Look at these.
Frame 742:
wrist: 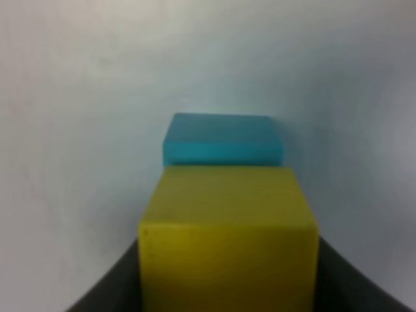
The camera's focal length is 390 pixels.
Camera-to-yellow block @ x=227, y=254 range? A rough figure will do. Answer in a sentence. The yellow block @ x=227, y=254 lies at roughly 102 mm from the camera.
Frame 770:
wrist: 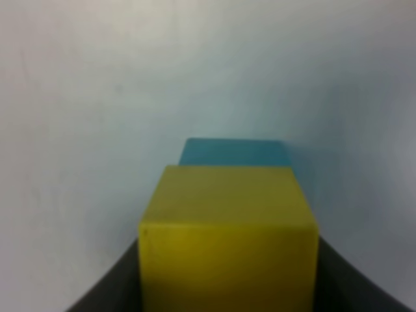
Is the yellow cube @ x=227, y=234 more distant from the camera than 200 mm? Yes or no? No.
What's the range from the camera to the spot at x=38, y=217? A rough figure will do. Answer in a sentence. Judging by eye, the spot at x=38, y=217 is 177 mm from the camera.
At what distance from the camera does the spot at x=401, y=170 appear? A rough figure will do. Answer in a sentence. In this image, the depth of the spot at x=401, y=170 is roughly 172 mm.
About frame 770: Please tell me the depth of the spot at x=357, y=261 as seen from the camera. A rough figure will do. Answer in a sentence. The spot at x=357, y=261 has a depth from the camera of 107 mm.
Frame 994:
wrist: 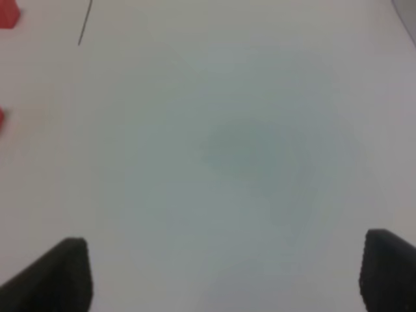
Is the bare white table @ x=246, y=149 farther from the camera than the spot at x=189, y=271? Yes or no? Yes.
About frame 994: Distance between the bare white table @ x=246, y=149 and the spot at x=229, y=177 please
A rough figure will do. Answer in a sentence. A string stretched from the bare white table @ x=246, y=149 to the spot at x=229, y=177 would measure 45 mm.
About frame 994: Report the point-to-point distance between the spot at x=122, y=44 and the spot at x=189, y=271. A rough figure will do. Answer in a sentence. Between the spot at x=122, y=44 and the spot at x=189, y=271, the distance is 355 mm.
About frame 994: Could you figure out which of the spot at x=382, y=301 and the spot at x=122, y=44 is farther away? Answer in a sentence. Comparing the spot at x=122, y=44 and the spot at x=382, y=301, the more distant object is the spot at x=122, y=44.
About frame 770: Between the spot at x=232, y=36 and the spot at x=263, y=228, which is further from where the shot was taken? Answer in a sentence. Out of the spot at x=263, y=228 and the spot at x=232, y=36, the one further from the camera is the spot at x=232, y=36.
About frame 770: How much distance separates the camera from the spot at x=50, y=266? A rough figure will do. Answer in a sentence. The distance between the lens and the spot at x=50, y=266 is 184 mm.
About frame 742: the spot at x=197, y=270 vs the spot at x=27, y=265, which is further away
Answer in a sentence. Out of the spot at x=197, y=270 and the spot at x=27, y=265, the one further from the camera is the spot at x=27, y=265.
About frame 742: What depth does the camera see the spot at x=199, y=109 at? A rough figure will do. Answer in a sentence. The z-distance from the camera to the spot at x=199, y=109 is 167 mm.
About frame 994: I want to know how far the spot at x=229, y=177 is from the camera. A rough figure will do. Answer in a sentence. From the lens, the spot at x=229, y=177 is about 433 mm away.
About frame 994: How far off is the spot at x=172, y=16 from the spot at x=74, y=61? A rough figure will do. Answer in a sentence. Measured point to point, the spot at x=74, y=61 and the spot at x=172, y=16 are 172 mm apart.
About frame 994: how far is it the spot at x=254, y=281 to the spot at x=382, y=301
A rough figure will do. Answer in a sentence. The 3D distance between the spot at x=254, y=281 and the spot at x=382, y=301 comes to 264 mm.
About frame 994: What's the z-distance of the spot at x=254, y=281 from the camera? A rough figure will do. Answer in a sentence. Along the camera's viewing axis, the spot at x=254, y=281 is 361 mm out.
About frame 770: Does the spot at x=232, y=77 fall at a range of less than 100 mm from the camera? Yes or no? No.
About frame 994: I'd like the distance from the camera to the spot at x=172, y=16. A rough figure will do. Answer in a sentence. In camera coordinates, the spot at x=172, y=16 has a depth of 620 mm.
